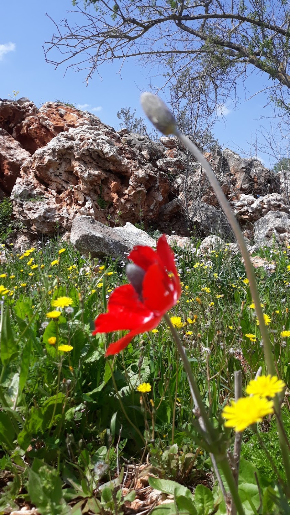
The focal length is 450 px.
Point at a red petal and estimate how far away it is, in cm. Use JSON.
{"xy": [123, 311], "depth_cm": 28.2}
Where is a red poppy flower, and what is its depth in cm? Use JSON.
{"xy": [141, 295], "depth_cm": 28.1}
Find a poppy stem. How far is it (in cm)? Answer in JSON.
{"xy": [201, 410], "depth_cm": 25.5}
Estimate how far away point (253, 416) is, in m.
0.232
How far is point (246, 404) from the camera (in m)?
0.242
